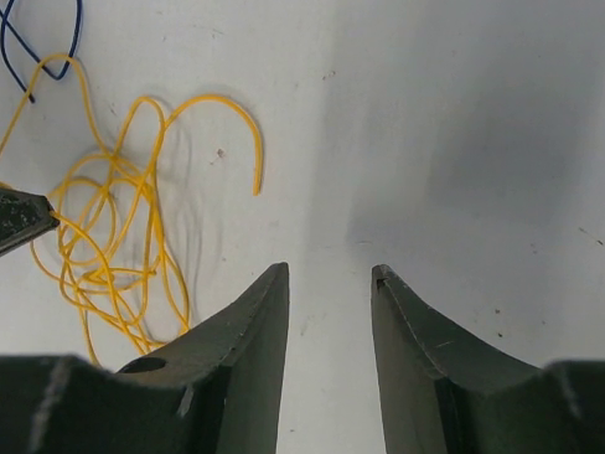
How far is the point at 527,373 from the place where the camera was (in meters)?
0.067

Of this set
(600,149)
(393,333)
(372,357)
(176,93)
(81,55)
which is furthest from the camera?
(81,55)

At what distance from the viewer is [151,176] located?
23.4 centimetres

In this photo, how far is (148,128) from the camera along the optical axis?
0.229m

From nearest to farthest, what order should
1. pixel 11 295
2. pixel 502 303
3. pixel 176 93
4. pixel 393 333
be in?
pixel 393 333 → pixel 502 303 → pixel 176 93 → pixel 11 295

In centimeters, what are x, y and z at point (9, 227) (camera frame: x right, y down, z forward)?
(-11.1, 0.0, 19.0)

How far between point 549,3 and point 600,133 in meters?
0.040

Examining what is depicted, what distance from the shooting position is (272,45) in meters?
0.185

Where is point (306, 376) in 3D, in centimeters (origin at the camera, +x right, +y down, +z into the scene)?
(0.2, 6.3, 20.6)

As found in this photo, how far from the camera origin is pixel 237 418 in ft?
0.234

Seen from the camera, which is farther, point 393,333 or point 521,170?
point 521,170

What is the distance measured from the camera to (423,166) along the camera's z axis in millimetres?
162

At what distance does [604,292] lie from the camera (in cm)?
13.9

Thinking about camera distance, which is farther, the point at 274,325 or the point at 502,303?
the point at 502,303

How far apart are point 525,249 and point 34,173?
0.264 m

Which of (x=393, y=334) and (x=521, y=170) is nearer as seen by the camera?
(x=393, y=334)

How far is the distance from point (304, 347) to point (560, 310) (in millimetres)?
101

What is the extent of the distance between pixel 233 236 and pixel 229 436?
0.491ft

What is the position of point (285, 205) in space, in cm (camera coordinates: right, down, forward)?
(-0.6, -0.9, 19.6)

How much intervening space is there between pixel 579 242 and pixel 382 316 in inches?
2.80

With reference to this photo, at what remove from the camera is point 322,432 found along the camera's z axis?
20.7 centimetres

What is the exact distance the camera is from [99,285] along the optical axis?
0.271 metres

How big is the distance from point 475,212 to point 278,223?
0.079 meters
